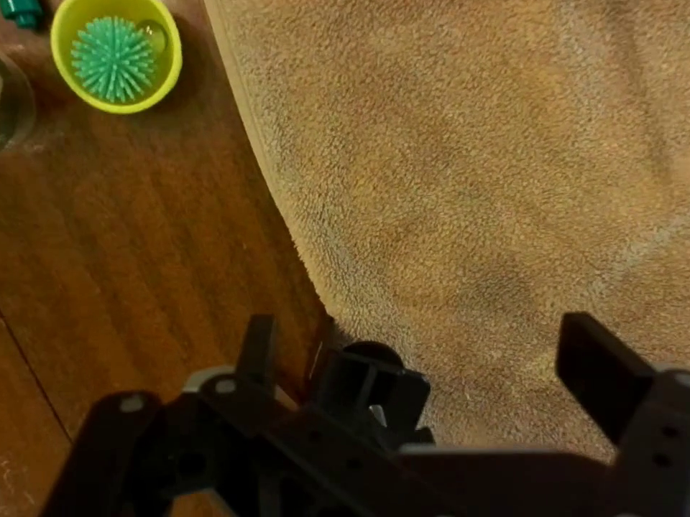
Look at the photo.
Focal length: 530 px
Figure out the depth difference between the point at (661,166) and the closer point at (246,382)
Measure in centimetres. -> Around 18.6cm, I think.
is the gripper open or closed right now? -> it looks open
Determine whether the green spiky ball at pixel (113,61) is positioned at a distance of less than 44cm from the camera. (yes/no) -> yes
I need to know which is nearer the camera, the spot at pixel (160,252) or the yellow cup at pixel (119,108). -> Closer: the yellow cup
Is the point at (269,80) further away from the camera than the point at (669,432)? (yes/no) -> yes
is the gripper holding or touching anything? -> it doesn't seem to be holding anything, though it's over the edge of the towel and i can't tell if it's touching it.
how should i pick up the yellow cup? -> grip it gently by its sides and keep it upright so the green spiky thing inside doesn't fall out.
